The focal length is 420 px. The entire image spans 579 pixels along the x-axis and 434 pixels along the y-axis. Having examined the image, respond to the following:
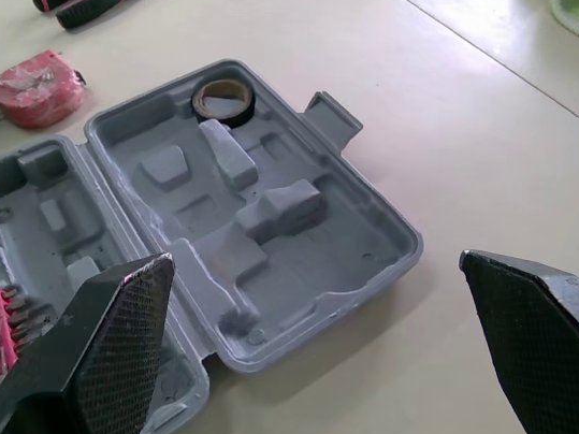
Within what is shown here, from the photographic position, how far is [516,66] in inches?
13.13

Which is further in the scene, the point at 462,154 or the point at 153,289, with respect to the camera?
the point at 462,154

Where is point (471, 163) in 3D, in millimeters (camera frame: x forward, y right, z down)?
(273, 117, -34)

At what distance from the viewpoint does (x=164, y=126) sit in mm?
289

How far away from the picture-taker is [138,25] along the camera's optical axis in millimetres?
364

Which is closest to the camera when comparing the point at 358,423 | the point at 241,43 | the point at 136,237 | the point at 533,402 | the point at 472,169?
the point at 533,402

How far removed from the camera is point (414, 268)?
0.747 feet

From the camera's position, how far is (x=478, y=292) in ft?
0.31

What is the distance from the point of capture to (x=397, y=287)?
222 millimetres

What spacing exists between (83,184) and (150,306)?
18.5 cm

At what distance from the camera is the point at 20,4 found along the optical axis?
15.12 inches

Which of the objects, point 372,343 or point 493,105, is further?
point 493,105

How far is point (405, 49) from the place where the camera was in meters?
0.34

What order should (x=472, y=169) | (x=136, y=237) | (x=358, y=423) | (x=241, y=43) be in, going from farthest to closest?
(x=241, y=43) → (x=472, y=169) → (x=136, y=237) → (x=358, y=423)

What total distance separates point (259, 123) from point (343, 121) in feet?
0.20

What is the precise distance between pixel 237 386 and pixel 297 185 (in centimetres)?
11.3

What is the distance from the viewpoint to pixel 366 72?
1.068 feet

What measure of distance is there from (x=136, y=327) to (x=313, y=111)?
21.2 centimetres

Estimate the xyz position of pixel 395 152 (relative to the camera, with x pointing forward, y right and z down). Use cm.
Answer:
(27.7, 6.9, -4.2)

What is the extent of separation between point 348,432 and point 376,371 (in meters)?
0.03

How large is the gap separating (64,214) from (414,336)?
0.672 ft

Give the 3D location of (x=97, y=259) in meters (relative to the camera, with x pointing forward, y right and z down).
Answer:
(0.223, -0.103, 0.023)

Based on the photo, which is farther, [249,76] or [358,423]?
[249,76]
